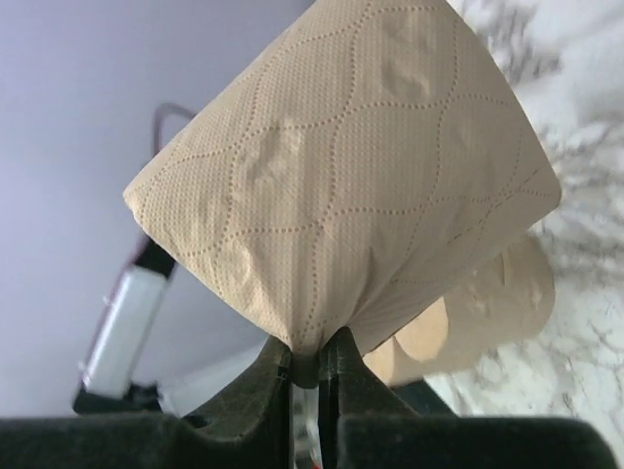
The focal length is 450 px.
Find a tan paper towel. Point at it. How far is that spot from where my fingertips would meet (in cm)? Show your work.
Where the fingertips would meet: pixel (314, 329), depth: about 14.9 cm
Tan paper towel: pixel (369, 164), depth: about 11.8 cm
Ahead = object depth - fingertip depth = 11.8 - 14.9 = -3.1 cm
Right of the fingertips: about 1.6 cm
Down from the fingertips: about -4.7 cm
Total distance = sqrt(ahead^2 + right^2 + down^2) = sqrt((-3.1)^2 + 1.6^2 + (-4.7)^2) = 5.9 cm
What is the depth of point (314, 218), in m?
0.117
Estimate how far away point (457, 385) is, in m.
0.524
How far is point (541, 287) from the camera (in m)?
0.357
